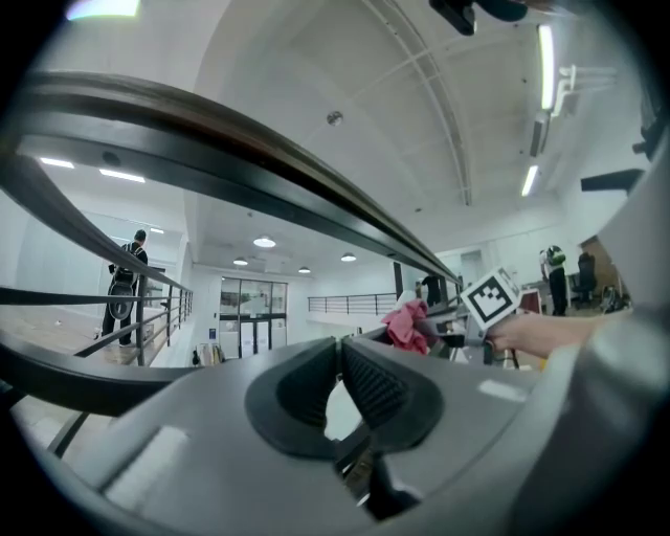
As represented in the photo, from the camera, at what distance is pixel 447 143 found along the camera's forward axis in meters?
2.017

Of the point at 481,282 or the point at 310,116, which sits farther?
the point at 310,116

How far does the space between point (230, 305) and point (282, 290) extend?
2546mm

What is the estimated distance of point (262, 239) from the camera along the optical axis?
3247 millimetres

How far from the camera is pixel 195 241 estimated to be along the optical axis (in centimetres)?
300.1

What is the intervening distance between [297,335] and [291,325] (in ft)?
1.988

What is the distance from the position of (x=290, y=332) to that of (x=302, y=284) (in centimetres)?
235.7

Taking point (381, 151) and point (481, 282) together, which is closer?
point (481, 282)

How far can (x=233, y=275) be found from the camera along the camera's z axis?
595.9 centimetres

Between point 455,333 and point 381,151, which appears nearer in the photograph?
point 455,333

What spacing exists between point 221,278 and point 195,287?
3.543ft

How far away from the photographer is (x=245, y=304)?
20.243ft

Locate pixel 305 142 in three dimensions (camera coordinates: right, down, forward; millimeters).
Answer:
(-423, -1681, 1945)

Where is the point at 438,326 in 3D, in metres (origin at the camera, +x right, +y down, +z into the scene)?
(0.183, 0.118, 0.238)

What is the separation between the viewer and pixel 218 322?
5103mm

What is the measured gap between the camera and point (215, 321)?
5028 millimetres

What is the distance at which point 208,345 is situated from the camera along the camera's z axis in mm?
4518
